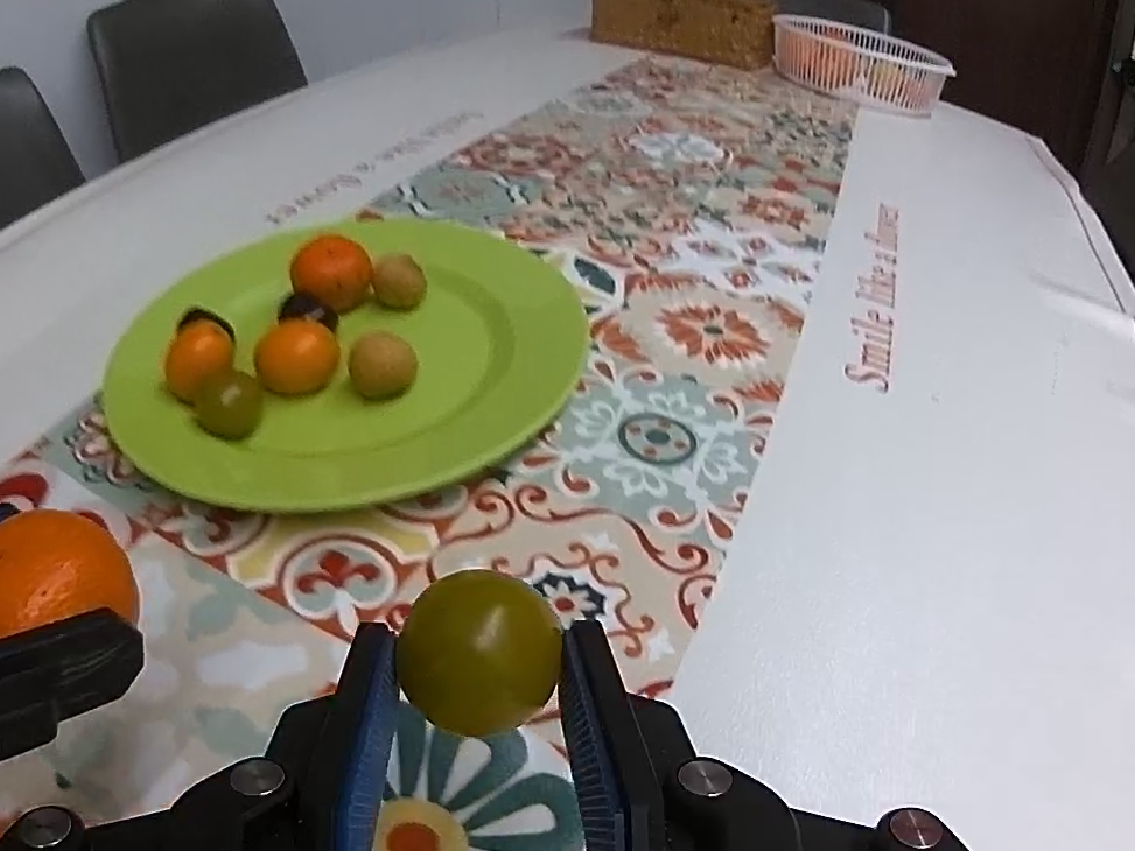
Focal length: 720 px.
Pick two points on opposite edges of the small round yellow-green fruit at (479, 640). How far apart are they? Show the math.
Real size ≈ 2.8 cm
Edge pixels: (479, 569), (479, 738)
Size in pixels = 738 - 569 = 169 px
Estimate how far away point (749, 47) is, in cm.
80.8
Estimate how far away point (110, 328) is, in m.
0.36
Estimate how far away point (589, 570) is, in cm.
23.8
